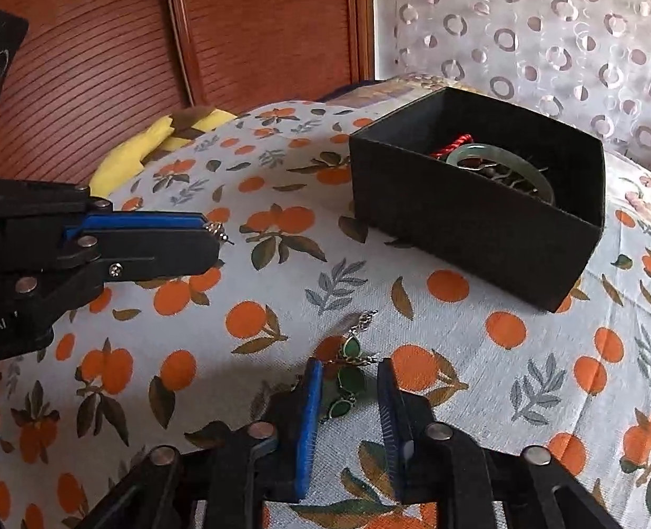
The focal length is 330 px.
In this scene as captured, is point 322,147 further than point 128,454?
Yes

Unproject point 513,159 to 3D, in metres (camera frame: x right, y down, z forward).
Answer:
(0.122, -0.072, 0.180)

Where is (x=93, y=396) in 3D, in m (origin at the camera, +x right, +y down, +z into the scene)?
(-0.125, 0.066, 0.129)

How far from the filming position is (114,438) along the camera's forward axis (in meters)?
0.113

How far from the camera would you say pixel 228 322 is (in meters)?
0.153

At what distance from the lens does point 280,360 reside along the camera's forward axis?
0.136 m

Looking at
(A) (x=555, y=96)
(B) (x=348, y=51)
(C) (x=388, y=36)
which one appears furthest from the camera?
(C) (x=388, y=36)

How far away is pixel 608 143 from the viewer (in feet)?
4.031

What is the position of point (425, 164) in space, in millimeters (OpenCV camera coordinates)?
(43, -45, 133)

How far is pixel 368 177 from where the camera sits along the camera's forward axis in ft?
0.534

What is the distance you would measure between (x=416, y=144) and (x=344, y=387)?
0.165m

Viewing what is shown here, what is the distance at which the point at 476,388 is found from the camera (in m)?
0.114

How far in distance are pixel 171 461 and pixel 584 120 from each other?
2.120 meters

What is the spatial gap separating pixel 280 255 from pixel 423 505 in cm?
14.1

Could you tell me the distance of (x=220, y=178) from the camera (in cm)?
25.4

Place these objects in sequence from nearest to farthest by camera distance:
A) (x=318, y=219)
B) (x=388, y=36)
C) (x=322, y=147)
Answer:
(x=318, y=219) → (x=322, y=147) → (x=388, y=36)

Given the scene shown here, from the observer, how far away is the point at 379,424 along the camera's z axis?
11.1 cm

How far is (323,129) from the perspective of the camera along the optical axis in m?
0.298

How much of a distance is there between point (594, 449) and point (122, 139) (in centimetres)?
94.1

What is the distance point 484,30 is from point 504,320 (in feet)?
6.688

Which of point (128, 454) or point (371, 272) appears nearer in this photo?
point (128, 454)

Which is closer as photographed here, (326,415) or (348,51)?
(326,415)

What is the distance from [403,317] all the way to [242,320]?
3.03 inches
